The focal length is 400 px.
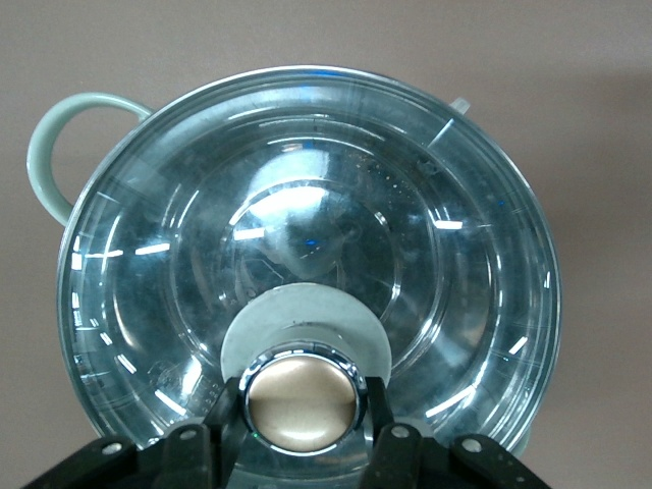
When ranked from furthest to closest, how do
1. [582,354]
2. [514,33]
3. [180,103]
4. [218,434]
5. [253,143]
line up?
[582,354], [514,33], [253,143], [180,103], [218,434]

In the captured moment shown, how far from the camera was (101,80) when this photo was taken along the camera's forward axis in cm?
28.9

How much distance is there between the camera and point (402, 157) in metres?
0.22

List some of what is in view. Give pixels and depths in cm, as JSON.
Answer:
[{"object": "tan knob", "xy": [303, 408], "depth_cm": 13.9}]

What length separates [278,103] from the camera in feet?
0.58

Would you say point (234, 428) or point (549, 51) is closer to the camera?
point (234, 428)

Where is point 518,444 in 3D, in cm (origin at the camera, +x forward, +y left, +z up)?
(21.3, -10.3, -10.7)

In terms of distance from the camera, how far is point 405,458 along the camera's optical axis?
0.333 ft

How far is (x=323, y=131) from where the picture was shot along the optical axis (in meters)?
0.21

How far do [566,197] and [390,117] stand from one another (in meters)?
0.21

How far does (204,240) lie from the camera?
0.783ft

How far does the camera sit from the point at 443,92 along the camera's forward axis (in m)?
0.30

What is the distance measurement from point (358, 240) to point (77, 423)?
303mm

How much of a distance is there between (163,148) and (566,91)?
0.972 feet

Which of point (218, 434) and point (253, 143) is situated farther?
point (253, 143)

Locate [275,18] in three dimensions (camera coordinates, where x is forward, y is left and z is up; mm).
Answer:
(284, 39, 167)

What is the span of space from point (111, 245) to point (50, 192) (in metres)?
0.04

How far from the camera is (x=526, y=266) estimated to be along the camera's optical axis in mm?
203
